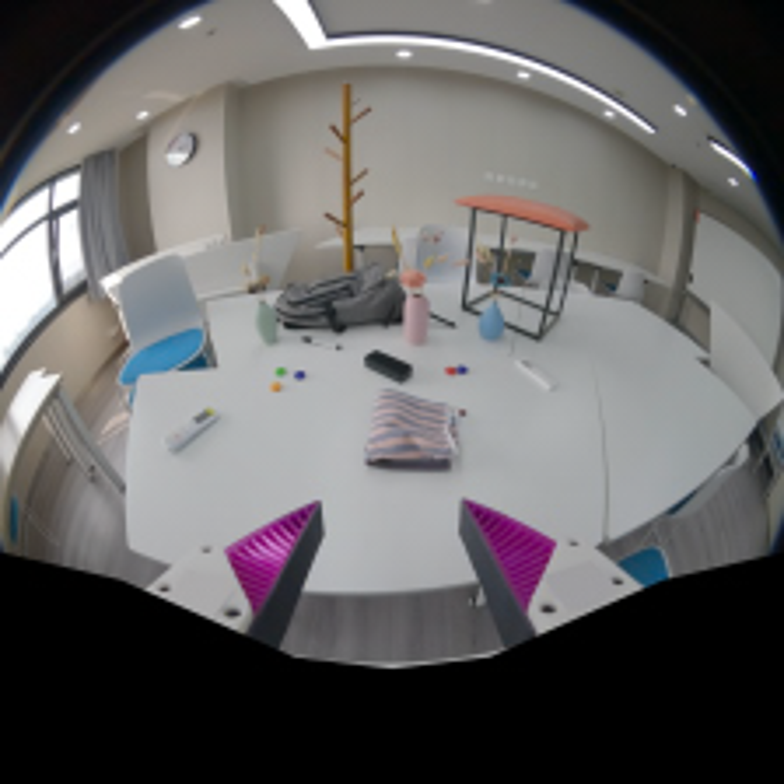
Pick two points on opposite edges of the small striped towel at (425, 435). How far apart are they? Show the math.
Physical span ≈ 16.6 cm
Endpoints: (374, 425), (456, 442)
Span in the image = √((456 − 374)² + (442 − 425)²) = 84 px
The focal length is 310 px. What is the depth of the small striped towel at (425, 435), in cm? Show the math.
Depth = focal length × physical span ÷ span in the image = 310 × 16.6 ÷ 84 = 61.3 cm
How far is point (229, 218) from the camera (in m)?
2.13
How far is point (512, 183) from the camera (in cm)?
233.3
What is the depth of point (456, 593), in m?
1.03
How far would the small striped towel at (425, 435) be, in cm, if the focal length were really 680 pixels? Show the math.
Depth = focal length × physical span ÷ span in the image = 680 × 16.6 ÷ 84 = 134.4 cm
